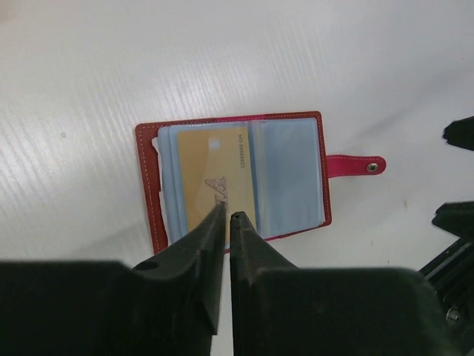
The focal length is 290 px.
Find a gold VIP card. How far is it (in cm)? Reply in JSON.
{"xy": [215, 156], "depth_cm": 21.1}
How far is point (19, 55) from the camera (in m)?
0.167
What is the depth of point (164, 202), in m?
0.205
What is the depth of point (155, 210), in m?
0.204
